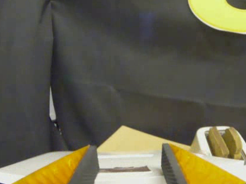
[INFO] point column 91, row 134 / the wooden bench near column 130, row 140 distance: 11.3 inches
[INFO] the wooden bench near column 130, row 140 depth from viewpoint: 29.4 inches
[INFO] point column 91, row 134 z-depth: 37.7 inches
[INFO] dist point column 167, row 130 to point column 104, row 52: 17.7 inches
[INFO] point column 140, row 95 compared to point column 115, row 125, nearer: point column 140, row 95
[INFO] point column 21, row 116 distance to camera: 29.7 inches
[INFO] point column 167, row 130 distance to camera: 29.9 inches
